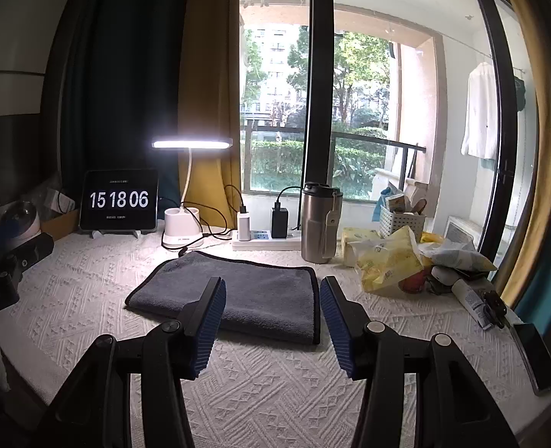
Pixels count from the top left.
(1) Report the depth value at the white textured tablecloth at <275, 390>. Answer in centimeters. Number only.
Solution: 21.1
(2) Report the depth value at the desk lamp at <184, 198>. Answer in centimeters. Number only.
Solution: 57.3
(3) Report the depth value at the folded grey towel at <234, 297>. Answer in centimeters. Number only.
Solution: 35.8
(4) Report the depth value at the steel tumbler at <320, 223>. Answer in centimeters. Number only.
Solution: 47.3
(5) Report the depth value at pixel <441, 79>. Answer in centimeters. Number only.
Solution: 152.7
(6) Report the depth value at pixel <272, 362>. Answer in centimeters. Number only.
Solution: 25.0
